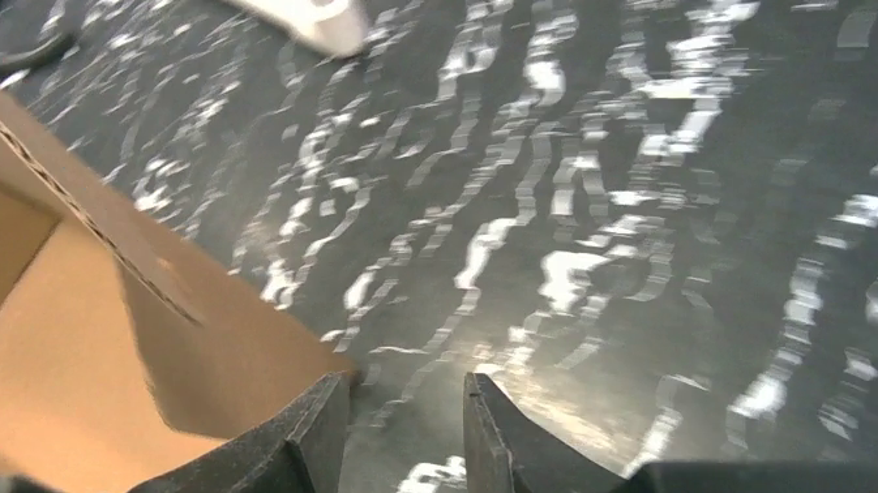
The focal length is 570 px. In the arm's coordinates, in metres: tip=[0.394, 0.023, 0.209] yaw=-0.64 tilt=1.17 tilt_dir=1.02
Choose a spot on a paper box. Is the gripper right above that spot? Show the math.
Paper box: pixel (82, 352)
Spot straight below the gripper: (480, 440)
Offset right in the image ≈ -0.275 m
Offset up in the image ≈ 0.065 m
Image right, in the arm's axes = (cos(yaw), sin(yaw)) = (cos(-0.64), sin(-0.64)) = (0.802, -0.597)
Image up, in the arm's axes = (-sin(yaw), cos(yaw)) = (0.597, 0.802)
Move = offset right × image right + offset up × image up = -0.275 × (0.802, -0.597) + 0.065 × (0.597, 0.802) = (-0.182, 0.216) m
Target = tip + move = (0.394, 0.023) + (-0.182, 0.216) = (0.212, 0.239) m
Length of the move = √((-0.182)² + 0.216²) = 0.282 m
Lined up (within 0.02 m)? 0.282 ≥ 0.02, so no
